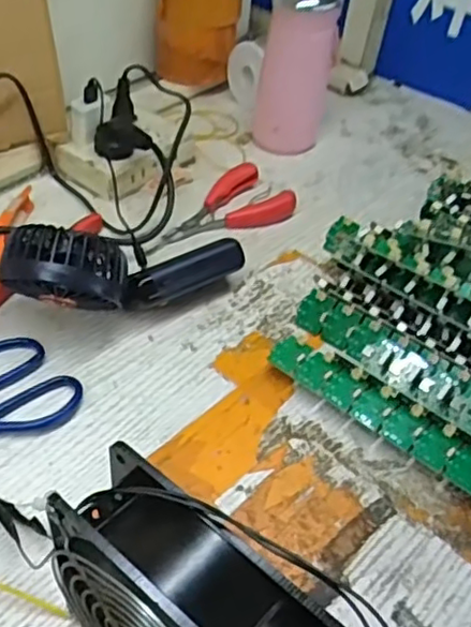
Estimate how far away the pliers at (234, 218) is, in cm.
59.1
